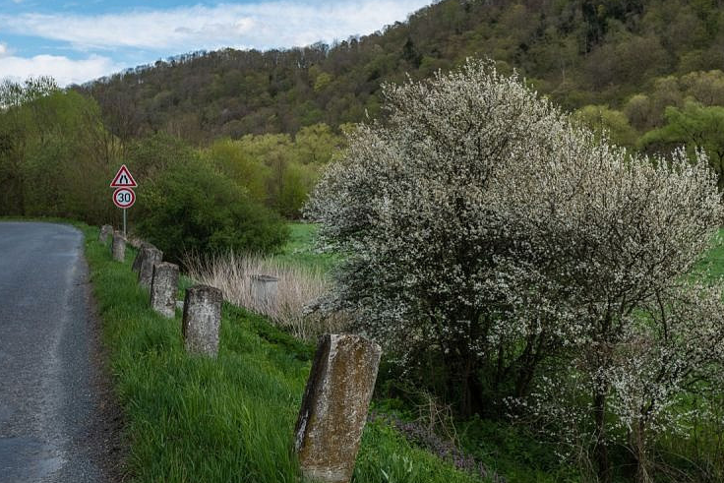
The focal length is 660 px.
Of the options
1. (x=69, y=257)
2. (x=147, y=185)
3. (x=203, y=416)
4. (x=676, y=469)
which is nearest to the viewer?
(x=203, y=416)

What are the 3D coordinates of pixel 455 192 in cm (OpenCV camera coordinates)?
(136, -71, 924)

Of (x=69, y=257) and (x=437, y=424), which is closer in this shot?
(x=437, y=424)

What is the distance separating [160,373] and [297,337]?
6.06 metres

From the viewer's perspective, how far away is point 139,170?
30.3m

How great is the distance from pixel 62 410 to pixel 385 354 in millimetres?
5230

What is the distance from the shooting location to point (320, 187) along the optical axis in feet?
39.4

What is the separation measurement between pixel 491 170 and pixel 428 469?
5800mm

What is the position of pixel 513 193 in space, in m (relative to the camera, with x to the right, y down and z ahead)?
(2.05, -0.65, 8.59)

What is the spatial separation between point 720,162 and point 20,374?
50.3 metres

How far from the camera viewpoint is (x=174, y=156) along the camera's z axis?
2971cm

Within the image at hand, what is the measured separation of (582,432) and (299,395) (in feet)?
13.1

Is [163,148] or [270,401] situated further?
[163,148]

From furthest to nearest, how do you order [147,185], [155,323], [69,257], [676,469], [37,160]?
[37,160] > [147,185] > [69,257] > [155,323] > [676,469]

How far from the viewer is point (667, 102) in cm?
5538

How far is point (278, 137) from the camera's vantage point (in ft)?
259

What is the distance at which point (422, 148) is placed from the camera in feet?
32.6

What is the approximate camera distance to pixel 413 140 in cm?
1028

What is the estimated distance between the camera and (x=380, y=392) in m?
9.73

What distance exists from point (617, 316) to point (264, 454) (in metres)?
5.07

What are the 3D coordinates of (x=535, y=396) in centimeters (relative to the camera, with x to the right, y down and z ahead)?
(226, 201, 836)

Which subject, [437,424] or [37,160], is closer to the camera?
[437,424]

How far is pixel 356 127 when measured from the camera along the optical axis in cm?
1199
